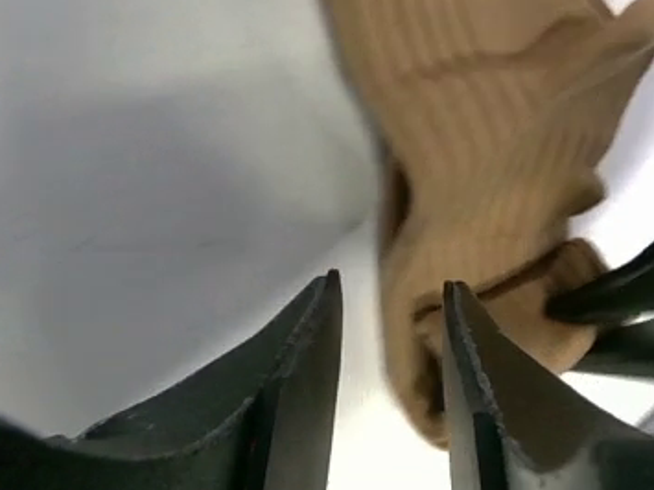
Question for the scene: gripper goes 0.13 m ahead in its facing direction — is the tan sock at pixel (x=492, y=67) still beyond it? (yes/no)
No.

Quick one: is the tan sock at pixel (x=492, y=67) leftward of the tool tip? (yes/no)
No.

